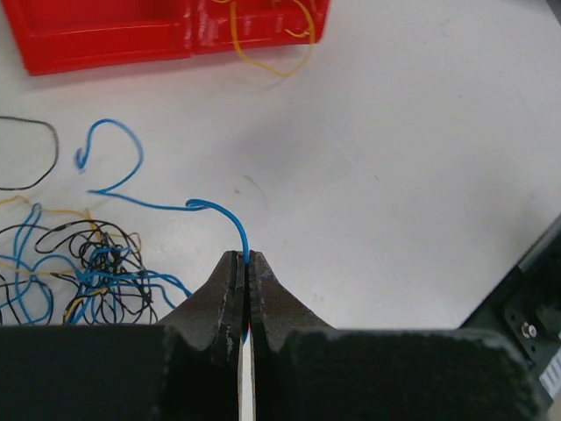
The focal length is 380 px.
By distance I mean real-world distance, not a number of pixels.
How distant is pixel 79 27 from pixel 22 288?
0.606 feet

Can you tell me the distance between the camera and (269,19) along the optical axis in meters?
0.309

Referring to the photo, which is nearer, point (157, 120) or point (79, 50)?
point (79, 50)

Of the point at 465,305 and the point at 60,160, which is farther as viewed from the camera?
the point at 465,305

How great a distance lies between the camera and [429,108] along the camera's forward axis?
0.416 meters

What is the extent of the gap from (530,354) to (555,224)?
15.3 centimetres

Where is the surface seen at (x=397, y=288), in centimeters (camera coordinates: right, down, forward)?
(10.9, 7.3, 36.6)

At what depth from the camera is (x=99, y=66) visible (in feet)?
0.885

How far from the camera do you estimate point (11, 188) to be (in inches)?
10.13

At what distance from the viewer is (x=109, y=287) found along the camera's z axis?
27.0cm

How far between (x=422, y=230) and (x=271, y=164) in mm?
167

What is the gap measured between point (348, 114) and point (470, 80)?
17.2cm

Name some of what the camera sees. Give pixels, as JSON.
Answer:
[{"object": "loose black cable", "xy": [6, 117]}]

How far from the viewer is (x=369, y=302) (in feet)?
1.156

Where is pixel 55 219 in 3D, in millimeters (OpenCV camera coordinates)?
(-165, 7, 266)

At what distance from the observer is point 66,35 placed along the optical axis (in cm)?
24.5

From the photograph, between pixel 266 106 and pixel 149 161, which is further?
pixel 266 106

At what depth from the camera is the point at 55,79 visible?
0.280 meters
